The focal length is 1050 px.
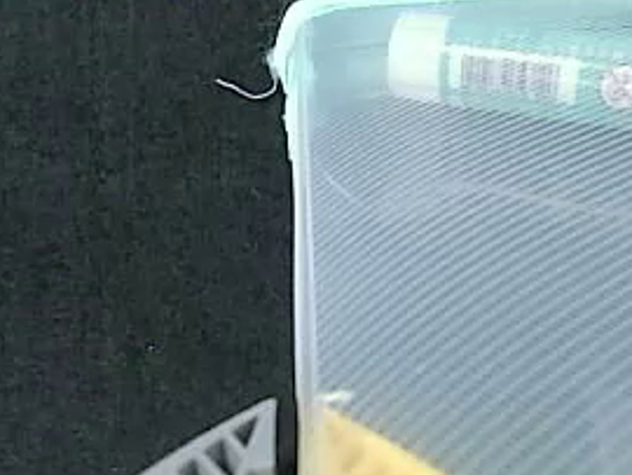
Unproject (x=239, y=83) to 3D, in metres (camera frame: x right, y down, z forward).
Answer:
(-0.019, -0.039, 0.268)

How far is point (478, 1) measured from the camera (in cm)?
25.8

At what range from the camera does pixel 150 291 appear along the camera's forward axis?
0.873 ft

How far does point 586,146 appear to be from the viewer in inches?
9.55

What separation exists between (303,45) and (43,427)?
11.5 centimetres

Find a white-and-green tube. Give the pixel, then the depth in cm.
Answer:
[581, 76], 24.5 cm

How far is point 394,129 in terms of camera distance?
25.0cm

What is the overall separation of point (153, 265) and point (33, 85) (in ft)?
0.183

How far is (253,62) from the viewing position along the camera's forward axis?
268 mm

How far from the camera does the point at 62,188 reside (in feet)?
0.892

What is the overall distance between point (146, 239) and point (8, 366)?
0.047 m

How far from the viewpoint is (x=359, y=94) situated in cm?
25.6

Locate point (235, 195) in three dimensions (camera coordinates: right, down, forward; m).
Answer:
(-0.020, -0.010, 0.266)

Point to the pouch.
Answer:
(628,328)

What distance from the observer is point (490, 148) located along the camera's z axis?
246mm

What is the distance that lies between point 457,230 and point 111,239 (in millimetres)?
89
